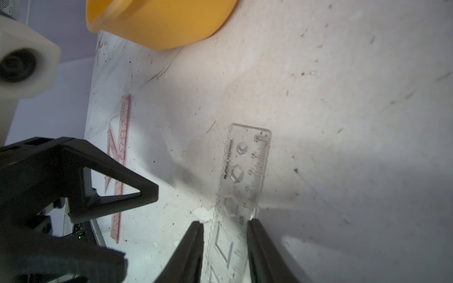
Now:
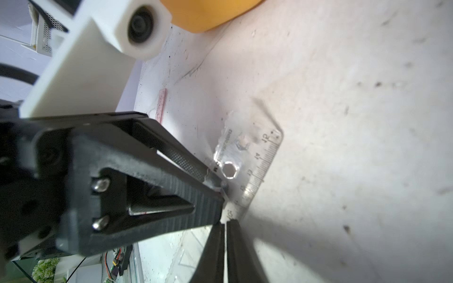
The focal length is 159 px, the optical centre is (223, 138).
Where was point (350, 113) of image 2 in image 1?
[289, 94]
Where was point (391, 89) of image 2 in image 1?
[309, 76]
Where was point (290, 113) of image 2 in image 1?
[251, 100]
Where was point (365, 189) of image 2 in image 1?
[303, 141]
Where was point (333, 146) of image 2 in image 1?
[282, 118]
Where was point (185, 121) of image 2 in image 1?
[156, 122]
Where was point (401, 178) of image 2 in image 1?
[320, 129]
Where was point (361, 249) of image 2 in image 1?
[305, 181]
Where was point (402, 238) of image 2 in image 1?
[324, 165]
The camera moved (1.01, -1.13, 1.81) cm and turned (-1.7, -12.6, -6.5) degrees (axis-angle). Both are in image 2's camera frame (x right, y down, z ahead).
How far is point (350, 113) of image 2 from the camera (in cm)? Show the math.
Match in image 1: (289, 94)
Lens distortion: small
Corrected for the turn = (289, 94) rotated by (1.7, 12.6, 6.5) degrees = (342, 94)
Disparity in y = 94 - 113 = -19 px
Pixels from centre = 94 - 138 = -44 px
Depth = (focal length × move down - pixels from centre × move ahead) / disparity = (159 × (-1.13) - (-44) × 1.81) / (-19) = (-179.67 - (-79.64)) / (-19) = -100.03 / (-19) = 5.3 cm
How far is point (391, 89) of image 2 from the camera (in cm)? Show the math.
Match in image 1: (309, 76)
Lens distortion: small
Corrected for the turn = (309, 76) rotated by (1.7, 12.6, 6.5) degrees = (371, 73)
Disparity in x = 371 - 391 = -20 px
Pixels from centre = 371 - 223 = 148 px
Depth = (focal length × move right - pixels from centre × move ahead) / disparity = (159 × 1.01 - 148 × 1.81) / (-20) = (160.59 - 267.88) / (-20) = -107.29 / (-20) = 5.4 cm
